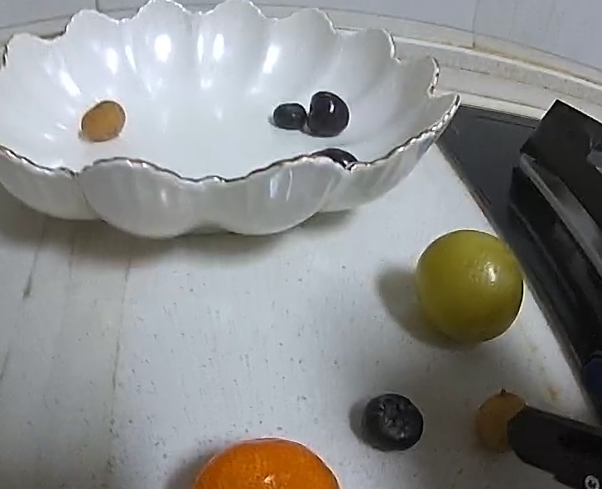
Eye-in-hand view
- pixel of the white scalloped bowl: <170, 204>
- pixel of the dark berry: <392, 421>
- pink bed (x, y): Not in frame.
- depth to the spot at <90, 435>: 0.162 m.
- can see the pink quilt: No.
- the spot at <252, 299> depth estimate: 0.223 m.
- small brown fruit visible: Yes.
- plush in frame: No.
